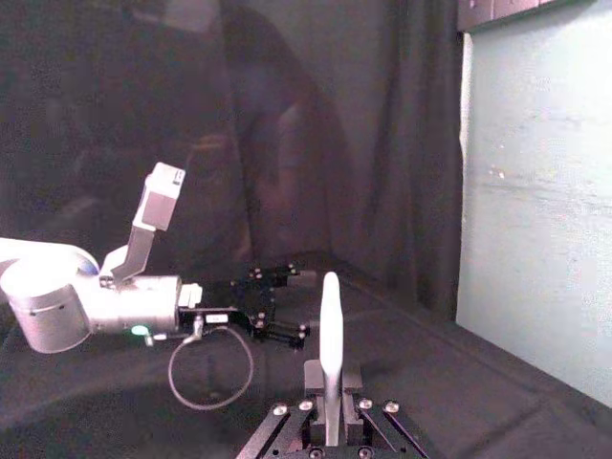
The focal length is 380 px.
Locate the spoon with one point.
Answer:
(330, 326)

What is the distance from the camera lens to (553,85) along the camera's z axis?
0.680 m

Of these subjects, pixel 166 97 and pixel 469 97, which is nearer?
pixel 166 97

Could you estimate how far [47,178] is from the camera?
714mm

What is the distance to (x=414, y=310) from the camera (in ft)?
2.011

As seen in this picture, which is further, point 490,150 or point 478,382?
point 490,150

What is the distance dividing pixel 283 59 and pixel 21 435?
746 mm

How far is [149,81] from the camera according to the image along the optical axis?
0.725 m

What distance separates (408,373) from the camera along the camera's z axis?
45.4 centimetres

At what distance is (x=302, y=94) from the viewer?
826mm

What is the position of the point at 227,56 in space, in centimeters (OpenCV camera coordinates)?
(-15.8, -35.2, 75.7)

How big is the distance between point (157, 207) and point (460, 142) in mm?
748

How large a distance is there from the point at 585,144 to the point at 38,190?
100.2 cm

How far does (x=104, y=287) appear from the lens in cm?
35.9

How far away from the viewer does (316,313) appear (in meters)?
0.612

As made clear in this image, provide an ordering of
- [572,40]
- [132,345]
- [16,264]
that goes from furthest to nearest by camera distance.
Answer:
[572,40]
[132,345]
[16,264]

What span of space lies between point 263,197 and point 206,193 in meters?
0.131

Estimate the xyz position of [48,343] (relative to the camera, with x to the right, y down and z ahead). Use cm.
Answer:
(-25.1, 11.1, 36.5)
